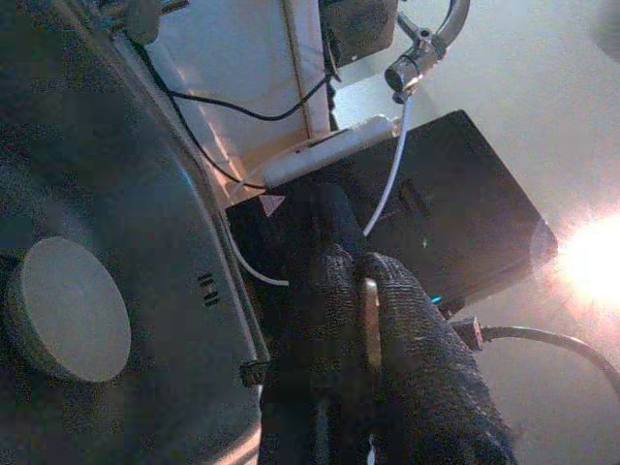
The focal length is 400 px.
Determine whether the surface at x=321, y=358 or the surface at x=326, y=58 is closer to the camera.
the surface at x=321, y=358
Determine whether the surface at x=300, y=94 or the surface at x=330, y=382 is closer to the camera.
the surface at x=330, y=382
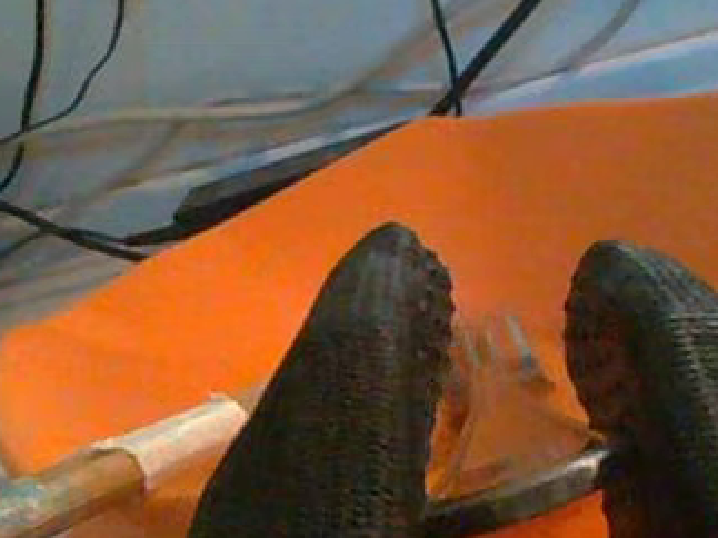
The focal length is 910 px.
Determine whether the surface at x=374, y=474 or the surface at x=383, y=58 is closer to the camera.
the surface at x=374, y=474
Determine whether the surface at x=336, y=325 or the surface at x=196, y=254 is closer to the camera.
the surface at x=336, y=325
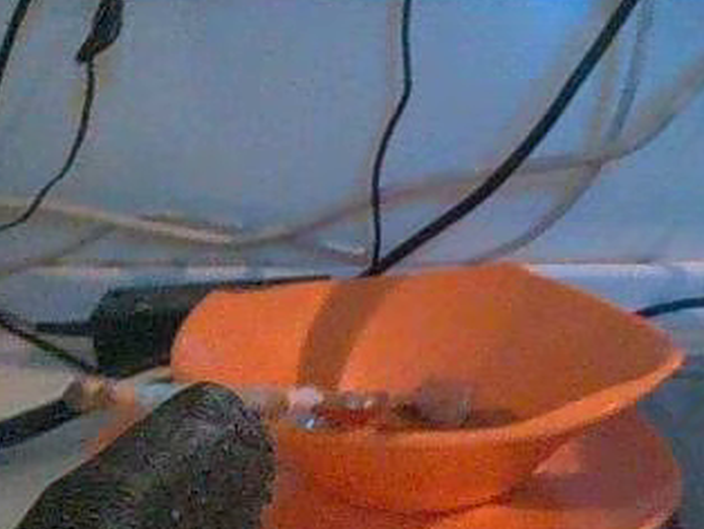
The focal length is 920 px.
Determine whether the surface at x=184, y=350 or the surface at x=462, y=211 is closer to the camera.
the surface at x=184, y=350
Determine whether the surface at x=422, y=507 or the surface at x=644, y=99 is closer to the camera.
the surface at x=422, y=507
